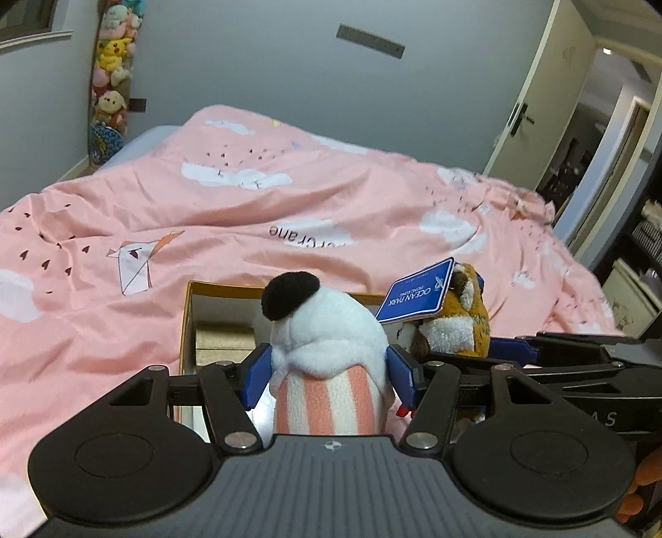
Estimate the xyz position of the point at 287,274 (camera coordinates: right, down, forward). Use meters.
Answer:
(-0.021, -0.001, 0.143)

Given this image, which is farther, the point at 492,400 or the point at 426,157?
the point at 426,157

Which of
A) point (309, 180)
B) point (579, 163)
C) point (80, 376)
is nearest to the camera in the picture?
point (80, 376)

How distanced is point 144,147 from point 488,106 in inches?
79.48

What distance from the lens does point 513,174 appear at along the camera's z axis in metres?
1.85

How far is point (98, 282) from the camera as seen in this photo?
0.29 m

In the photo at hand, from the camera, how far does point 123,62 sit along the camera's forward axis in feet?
3.56

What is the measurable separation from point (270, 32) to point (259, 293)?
1.74 metres

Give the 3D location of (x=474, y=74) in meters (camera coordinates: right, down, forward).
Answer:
(0.927, -1.327, 1.545)

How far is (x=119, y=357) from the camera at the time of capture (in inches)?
9.29

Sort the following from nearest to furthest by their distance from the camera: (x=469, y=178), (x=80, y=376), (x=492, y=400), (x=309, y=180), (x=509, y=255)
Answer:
(x=492, y=400), (x=80, y=376), (x=309, y=180), (x=509, y=255), (x=469, y=178)

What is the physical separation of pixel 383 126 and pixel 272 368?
76.17 inches

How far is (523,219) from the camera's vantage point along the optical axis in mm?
1021

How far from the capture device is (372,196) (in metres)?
0.59

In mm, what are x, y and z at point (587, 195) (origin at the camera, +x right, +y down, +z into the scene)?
(2676, -856, 2338)

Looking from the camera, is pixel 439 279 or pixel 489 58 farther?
pixel 489 58

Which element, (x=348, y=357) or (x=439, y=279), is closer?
(x=348, y=357)

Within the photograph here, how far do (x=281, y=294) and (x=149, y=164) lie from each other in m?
0.47

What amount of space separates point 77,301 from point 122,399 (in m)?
0.31

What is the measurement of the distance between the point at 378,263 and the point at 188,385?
1.314ft

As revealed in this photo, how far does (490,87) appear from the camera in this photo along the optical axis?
1590 mm

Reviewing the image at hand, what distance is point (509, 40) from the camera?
1363 mm

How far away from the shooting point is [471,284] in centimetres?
15.5
